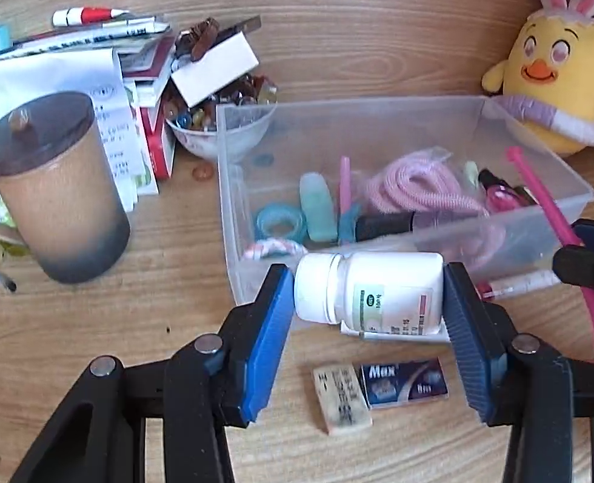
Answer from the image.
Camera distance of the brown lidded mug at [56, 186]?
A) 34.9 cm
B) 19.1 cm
B)
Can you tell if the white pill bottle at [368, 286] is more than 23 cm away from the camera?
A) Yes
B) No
B)
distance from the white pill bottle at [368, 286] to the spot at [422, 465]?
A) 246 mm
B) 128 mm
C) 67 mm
B)
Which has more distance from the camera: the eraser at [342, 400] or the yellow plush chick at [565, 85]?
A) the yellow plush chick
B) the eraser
A)
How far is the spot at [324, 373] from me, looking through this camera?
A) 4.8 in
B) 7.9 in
B)
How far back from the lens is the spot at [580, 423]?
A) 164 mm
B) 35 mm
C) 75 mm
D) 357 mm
A)
